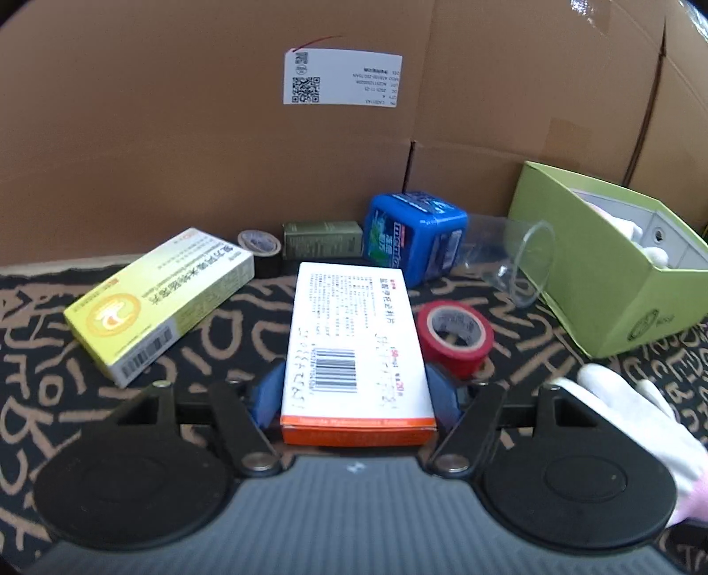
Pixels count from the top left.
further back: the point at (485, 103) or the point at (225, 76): point at (485, 103)
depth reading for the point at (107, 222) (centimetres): 21
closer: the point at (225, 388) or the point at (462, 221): point at (225, 388)
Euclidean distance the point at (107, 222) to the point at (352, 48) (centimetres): 23
